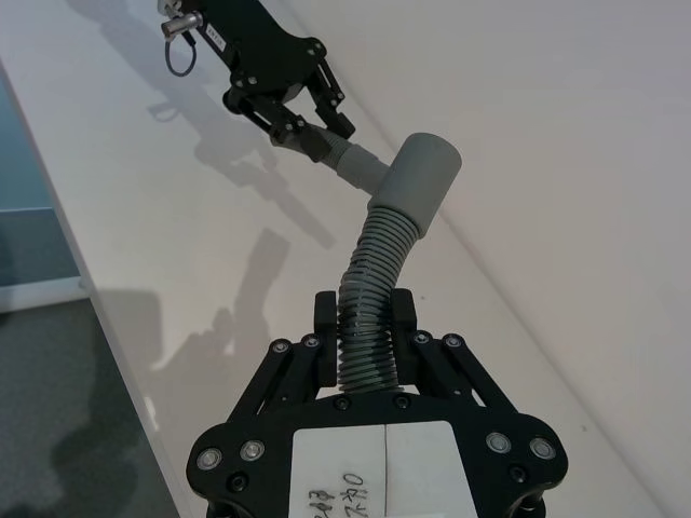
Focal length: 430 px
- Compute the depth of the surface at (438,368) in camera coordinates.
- 138 mm
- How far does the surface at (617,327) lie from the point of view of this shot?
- 501 mm
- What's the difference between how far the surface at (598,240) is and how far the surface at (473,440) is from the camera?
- 393 mm
